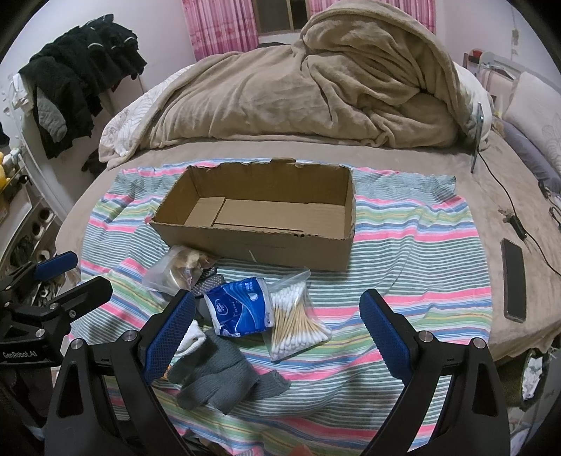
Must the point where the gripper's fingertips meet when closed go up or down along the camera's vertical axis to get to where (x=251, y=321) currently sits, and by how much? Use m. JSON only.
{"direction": "down", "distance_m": 0.058}

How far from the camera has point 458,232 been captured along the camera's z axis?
24.9 centimetres

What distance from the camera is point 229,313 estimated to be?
217mm

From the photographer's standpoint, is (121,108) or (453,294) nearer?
(453,294)

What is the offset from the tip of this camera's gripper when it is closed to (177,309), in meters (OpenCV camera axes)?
(-0.049, 0.002, -0.038)

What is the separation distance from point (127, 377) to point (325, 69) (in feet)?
1.95

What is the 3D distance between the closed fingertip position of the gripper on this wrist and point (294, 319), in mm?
102

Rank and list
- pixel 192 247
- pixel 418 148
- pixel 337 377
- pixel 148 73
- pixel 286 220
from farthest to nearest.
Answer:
pixel 148 73, pixel 418 148, pixel 286 220, pixel 192 247, pixel 337 377

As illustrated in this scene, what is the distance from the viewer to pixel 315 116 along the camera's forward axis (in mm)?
456

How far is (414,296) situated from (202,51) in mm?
3289

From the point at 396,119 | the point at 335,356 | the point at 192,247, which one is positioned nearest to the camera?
the point at 335,356

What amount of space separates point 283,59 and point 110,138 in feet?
2.40

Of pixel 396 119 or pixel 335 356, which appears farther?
pixel 396 119

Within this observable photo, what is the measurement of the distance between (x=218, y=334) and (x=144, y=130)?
681 millimetres

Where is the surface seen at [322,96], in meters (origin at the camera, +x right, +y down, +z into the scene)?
(0.108, -0.323, 0.443)

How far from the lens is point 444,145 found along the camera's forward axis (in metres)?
0.46

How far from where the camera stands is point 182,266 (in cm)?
23.9

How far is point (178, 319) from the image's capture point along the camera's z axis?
0.09 metres

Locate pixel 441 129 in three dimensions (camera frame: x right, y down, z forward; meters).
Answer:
(0.448, -0.272, 0.413)

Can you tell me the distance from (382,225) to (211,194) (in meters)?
0.28

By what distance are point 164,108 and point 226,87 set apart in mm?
240

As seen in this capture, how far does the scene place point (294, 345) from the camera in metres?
0.20

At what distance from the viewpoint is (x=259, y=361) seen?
0.22 m

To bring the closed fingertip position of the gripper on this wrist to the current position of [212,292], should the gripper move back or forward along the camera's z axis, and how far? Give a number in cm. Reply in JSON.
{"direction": "forward", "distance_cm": 9.7}

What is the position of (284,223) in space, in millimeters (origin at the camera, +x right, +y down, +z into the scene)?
(11, -9, 307)

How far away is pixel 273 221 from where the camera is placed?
312mm
